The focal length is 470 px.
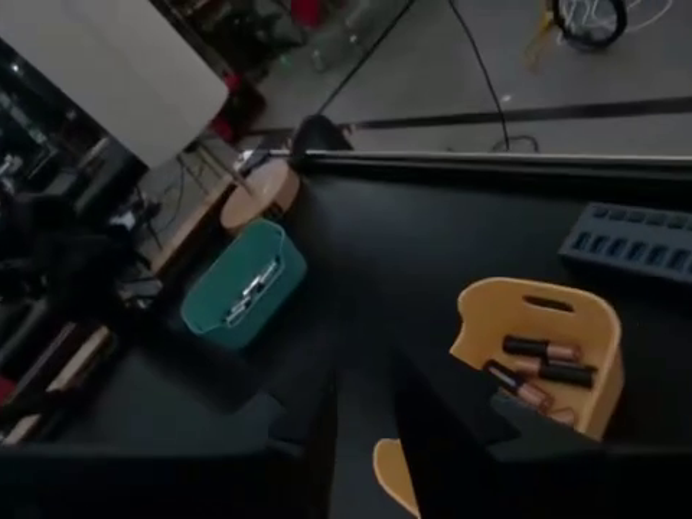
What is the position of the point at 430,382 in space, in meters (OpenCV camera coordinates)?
(0.014, 0.020, 0.077)

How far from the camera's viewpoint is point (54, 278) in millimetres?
523

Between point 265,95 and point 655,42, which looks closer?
point 655,42

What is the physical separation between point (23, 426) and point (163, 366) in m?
0.332

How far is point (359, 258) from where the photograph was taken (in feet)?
1.729

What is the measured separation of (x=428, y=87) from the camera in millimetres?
2496

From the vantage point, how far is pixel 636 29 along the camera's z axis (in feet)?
5.927

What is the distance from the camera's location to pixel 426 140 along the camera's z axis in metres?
2.192

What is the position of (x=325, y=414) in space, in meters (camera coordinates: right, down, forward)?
(-0.003, 0.022, 0.068)

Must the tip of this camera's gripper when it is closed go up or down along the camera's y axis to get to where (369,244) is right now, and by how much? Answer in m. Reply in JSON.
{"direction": "up", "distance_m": 0.036}

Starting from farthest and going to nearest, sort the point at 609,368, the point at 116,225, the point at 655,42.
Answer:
1. the point at 655,42
2. the point at 116,225
3. the point at 609,368

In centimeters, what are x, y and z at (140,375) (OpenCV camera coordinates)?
(-29.5, 16.6, 65.8)

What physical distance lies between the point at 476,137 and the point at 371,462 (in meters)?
1.812

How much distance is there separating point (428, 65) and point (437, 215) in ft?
7.929

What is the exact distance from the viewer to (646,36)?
1.753m

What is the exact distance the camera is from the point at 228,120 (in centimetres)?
393.9

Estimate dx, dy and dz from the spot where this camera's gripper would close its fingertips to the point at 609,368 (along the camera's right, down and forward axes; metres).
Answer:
(0.132, 0.038, 0.142)

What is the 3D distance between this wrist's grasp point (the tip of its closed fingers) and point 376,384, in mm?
309

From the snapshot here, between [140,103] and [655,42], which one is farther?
[655,42]

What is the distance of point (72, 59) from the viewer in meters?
0.544

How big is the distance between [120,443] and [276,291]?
0.947 feet

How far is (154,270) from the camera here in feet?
2.709

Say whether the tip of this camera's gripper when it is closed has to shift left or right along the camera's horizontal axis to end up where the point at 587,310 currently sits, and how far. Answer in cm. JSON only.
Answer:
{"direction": "right", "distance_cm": 13.6}

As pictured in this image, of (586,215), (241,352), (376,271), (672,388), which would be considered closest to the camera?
(672,388)

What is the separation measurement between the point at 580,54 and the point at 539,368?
6.526ft

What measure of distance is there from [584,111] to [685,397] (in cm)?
167.5

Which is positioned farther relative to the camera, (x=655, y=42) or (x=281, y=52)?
(x=281, y=52)
